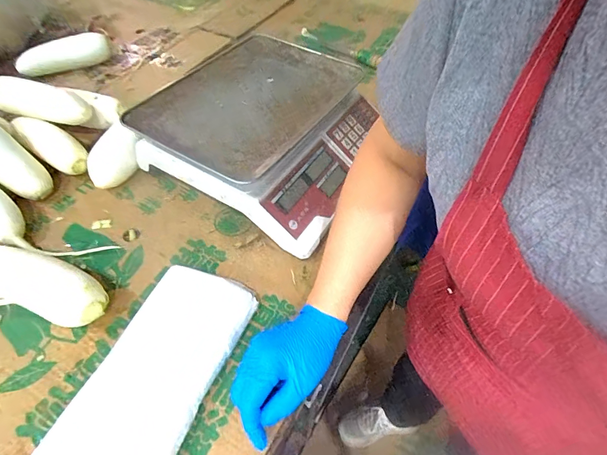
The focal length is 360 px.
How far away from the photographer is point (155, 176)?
57.8cm

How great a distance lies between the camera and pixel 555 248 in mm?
215

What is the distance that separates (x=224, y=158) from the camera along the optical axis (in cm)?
47.8

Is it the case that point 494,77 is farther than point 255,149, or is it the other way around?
point 255,149

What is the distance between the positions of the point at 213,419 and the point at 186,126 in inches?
14.82

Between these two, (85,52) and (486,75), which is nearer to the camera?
(486,75)

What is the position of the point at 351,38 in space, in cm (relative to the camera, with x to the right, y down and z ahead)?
(11.7, -46.5, 87.1)

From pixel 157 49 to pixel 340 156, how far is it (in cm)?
53.8

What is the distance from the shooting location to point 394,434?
42.36 inches

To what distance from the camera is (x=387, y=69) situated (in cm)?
35.0

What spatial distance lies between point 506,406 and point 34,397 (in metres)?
0.585

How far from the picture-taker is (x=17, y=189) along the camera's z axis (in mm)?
526

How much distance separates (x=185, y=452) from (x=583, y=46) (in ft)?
1.483

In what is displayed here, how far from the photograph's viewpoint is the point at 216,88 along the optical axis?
1.862ft

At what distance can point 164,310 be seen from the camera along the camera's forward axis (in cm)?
44.7

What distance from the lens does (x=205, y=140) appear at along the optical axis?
1.628 feet

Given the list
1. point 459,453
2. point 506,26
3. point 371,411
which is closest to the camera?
point 506,26

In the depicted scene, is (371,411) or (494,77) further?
(371,411)

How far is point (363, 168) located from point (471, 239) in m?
0.169

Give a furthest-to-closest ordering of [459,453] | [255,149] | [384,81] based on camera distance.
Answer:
1. [459,453]
2. [255,149]
3. [384,81]

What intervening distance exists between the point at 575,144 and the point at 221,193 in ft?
1.307

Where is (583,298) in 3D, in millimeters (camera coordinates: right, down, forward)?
(167, 42, 211)

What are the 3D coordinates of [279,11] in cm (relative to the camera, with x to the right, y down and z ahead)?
(-6.2, -55.5, 91.4)
